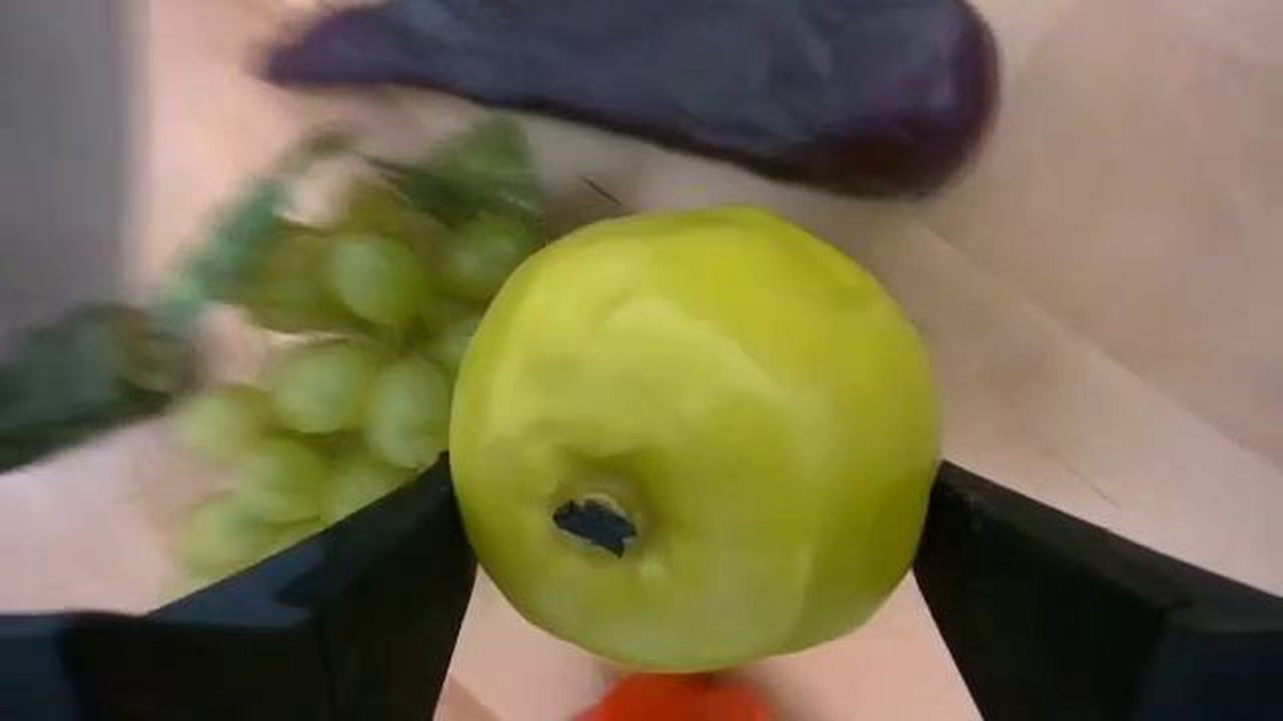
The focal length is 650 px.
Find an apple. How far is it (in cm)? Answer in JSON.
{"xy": [690, 435], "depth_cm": 7.4}
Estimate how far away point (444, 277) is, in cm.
13.4
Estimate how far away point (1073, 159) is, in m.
0.115
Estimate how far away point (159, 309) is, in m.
0.214
